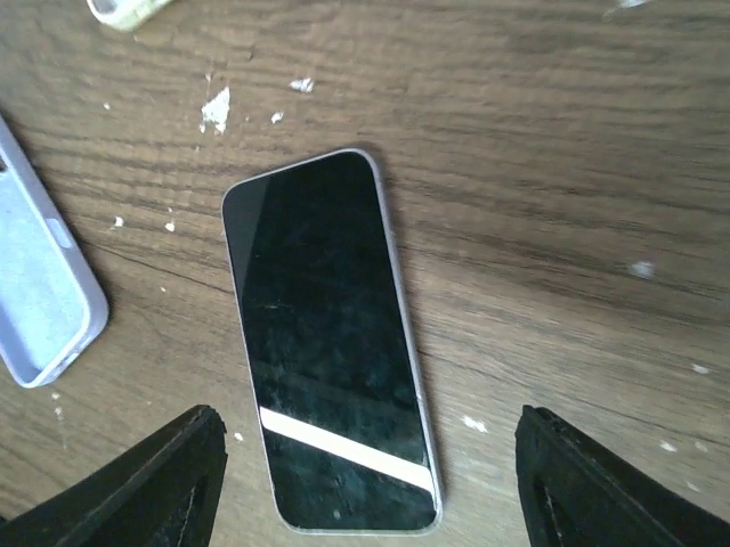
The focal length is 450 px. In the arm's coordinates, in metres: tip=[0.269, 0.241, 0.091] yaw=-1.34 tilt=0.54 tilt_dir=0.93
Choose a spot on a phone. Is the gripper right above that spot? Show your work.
Phone: pixel (321, 295)
Where the gripper would land: (442, 359)
Gap right in the picture: about -0.047 m
Gap up in the picture: about 0.023 m
Picture right, in the arm's axes = (cos(yaw), sin(yaw)) = (cos(-1.34), sin(-1.34)) = (0.229, -0.973)
Picture up, in the arm's axes = (-sin(yaw), cos(yaw)) = (0.973, 0.229)
Move = gap right * picture right + gap up * picture up = -0.047 * (0.229, -0.973) + 0.023 * (0.973, 0.229) = (0.012, 0.051) m
Target = tip + move = (0.269, 0.241) + (0.012, 0.051) = (0.281, 0.292) m
Length of the move = sqrt(0.012^2 + 0.051^2) = 0.052 m
Lined up (within 0.02 m)? 0.052 >= 0.02, so no
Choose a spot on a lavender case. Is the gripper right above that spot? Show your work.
Lavender case: pixel (54, 308)
Where the gripper would land: (442, 359)
Gap right in the picture: about -0.208 m
Gap up in the picture: about 0.011 m
Picture right, in the arm's axes = (cos(yaw), sin(yaw)) = (cos(-1.34), sin(-1.34)) = (0.229, -0.973)
Picture up, in the arm's axes = (-sin(yaw), cos(yaw)) = (0.973, 0.229)
Move = gap right * picture right + gap up * picture up = -0.208 * (0.229, -0.973) + 0.011 * (0.973, 0.229) = (-0.037, 0.205) m
Target = tip + move = (0.269, 0.241) + (-0.037, 0.205) = (0.232, 0.446) m
Length of the move = sqrt((-0.037)^2 + 0.205^2) = 0.208 m
Lined up (within 0.02 m)? 0.208 >= 0.02, so no
